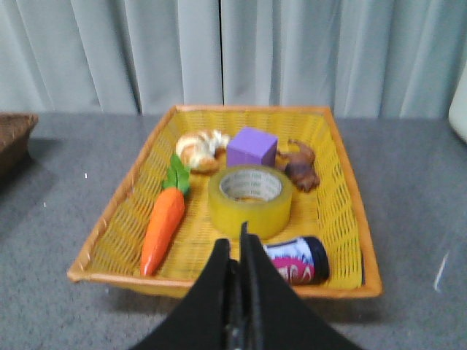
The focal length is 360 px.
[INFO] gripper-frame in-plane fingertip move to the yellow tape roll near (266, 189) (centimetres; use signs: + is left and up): -4.4, -13.7
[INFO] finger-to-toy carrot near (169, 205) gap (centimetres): 35.7
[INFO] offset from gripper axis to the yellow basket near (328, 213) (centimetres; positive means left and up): -12.1, -14.9
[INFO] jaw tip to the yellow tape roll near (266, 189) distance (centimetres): 39.2
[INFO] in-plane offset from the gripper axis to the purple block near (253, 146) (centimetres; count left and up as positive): -2.7, -8.8
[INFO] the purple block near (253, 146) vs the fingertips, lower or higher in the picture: higher
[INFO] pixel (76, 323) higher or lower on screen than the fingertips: lower
